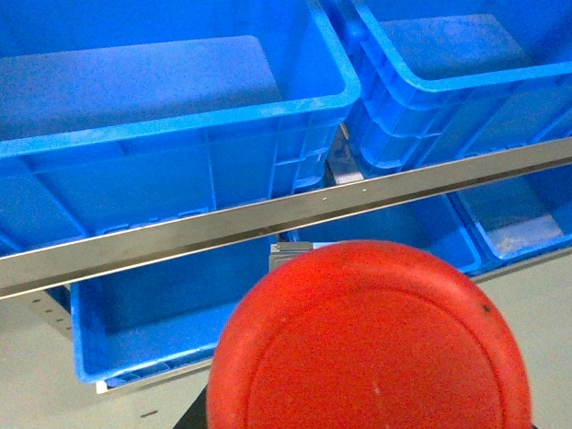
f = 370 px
Could you estimate how far the red button @ <369, 345> is from the camera? (Unit: cm) Round it. 7 cm.
Could you estimate how far the surface at <36, 254> is from the camera? (Unit: cm) Round it. 37 cm.
Could you estimate how far the surface at <245, 202> is from the camera? (Unit: cm) Round it. 42 cm.
Could you estimate how far the surface at <457, 380> is from the camera? (Unit: cm) Round it. 7 cm.
Could you estimate how far the surface at <491, 168> is from the camera? (Unit: cm) Round it. 55 cm.
Could you estimate how far the surface at <383, 175> is from the camera? (Unit: cm) Round it. 48 cm.
depth of the surface at <7, 65>
(Unit: cm) Round it. 50 cm.
How far do you reckon the red button @ <369, 345> is from the surface at <383, 175>? (Unit: cm) Round it. 43 cm.
